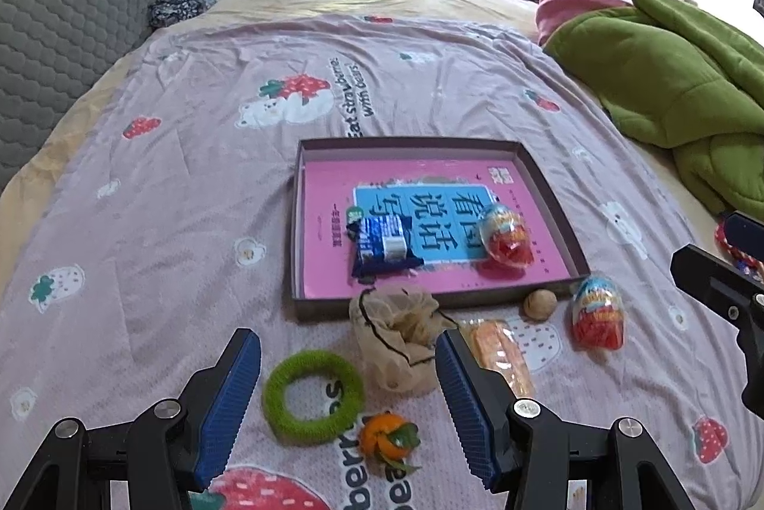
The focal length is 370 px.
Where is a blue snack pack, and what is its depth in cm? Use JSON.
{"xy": [381, 237], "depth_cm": 35.1}
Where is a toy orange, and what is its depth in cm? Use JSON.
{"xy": [388, 438], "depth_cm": 23.2}
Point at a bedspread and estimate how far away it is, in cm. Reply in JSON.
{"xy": [156, 248], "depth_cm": 35.6}
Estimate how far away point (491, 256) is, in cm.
36.8
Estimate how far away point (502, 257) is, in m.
0.33
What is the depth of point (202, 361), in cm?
27.9
